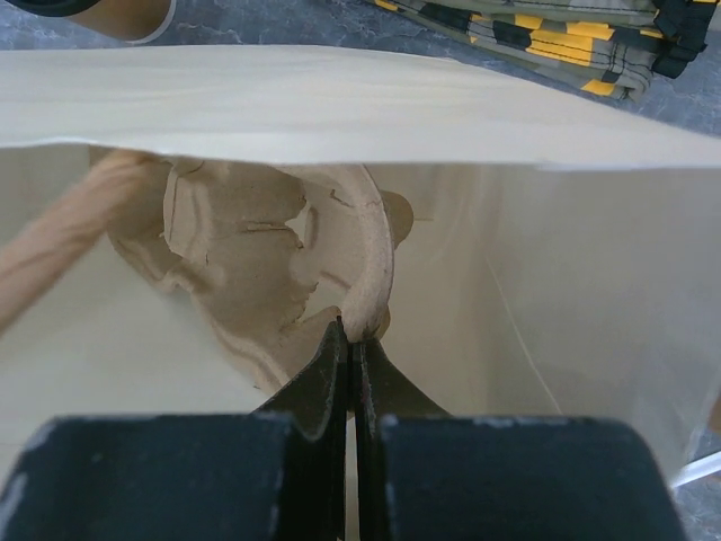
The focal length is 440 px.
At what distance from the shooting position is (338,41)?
311 millimetres

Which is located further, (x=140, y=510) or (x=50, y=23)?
(x=50, y=23)

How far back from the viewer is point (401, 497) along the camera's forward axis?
3.1 cm

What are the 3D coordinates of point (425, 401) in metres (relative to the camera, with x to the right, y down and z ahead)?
(0.012, 0.024, 0.081)

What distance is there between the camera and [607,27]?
275mm

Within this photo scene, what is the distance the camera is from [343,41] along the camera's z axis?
12.23 inches

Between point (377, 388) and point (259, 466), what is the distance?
0.06 m

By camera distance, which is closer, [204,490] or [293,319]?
[204,490]

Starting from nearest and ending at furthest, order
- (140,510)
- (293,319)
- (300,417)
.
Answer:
1. (140,510)
2. (300,417)
3. (293,319)

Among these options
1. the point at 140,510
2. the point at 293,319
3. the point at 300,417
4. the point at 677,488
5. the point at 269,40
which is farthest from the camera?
the point at 677,488

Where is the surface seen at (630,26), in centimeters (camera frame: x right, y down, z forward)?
(17.1, -15.4, 27.3)

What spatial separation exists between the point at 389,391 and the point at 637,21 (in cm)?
30.1

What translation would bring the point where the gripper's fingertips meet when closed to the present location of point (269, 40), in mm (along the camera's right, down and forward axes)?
(-62, -187, 164)

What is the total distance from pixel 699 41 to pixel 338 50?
0.724 ft

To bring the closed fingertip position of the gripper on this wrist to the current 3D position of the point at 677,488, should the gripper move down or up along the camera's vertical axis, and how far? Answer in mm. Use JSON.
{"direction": "down", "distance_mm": 152}

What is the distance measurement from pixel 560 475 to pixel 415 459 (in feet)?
0.03

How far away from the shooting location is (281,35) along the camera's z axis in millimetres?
312

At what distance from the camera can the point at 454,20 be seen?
0.29m

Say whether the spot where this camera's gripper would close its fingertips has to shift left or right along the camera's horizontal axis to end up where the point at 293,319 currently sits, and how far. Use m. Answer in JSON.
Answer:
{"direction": "left", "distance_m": 0.025}

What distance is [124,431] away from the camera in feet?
0.11

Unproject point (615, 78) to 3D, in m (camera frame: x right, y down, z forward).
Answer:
(0.166, -0.125, 0.282)

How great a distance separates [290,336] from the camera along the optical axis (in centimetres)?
17.4

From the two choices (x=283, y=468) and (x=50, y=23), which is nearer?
(x=283, y=468)

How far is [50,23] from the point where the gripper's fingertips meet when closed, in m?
0.35

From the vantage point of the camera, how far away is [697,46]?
0.26m
